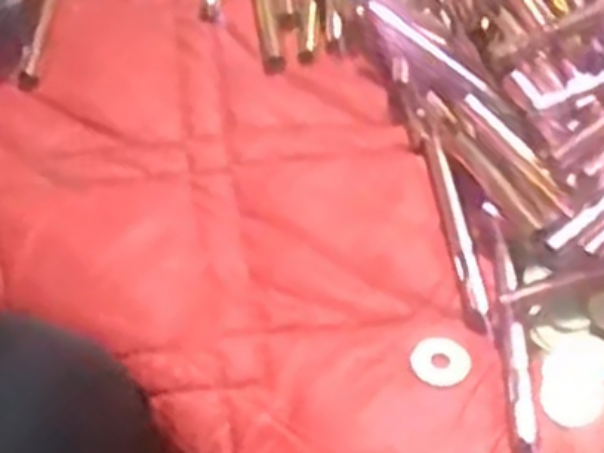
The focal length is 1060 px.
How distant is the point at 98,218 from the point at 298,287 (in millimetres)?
91

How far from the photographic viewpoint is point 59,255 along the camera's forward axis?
43.9cm

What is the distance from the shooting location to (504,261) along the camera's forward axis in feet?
1.390

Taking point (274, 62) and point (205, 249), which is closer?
point (205, 249)

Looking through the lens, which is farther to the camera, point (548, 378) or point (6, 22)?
point (6, 22)

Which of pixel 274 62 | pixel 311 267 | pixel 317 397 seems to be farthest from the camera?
pixel 274 62

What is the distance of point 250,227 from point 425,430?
4.70 inches

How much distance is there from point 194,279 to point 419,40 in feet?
0.478

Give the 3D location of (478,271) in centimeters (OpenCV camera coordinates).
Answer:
(7.1, 1.8, 42.6)

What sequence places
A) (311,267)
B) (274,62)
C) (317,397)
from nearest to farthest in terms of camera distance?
(317,397) → (311,267) → (274,62)

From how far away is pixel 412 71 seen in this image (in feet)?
1.545

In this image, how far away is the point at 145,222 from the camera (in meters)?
0.452

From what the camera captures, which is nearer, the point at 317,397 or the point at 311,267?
the point at 317,397

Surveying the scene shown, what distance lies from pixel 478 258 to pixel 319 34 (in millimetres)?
142

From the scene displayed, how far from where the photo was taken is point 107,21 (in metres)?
0.518

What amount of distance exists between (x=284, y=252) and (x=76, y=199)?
94 millimetres

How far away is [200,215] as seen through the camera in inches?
18.02

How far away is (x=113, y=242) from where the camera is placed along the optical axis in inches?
17.46

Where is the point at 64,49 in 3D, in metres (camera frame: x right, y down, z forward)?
(-0.112, -0.083, 0.507)

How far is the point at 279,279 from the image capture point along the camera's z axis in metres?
0.435

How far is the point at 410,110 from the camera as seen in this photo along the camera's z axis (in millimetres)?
471

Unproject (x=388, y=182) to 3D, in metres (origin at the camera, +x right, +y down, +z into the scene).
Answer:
(0.038, -0.019, 0.462)

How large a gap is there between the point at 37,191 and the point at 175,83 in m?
0.081
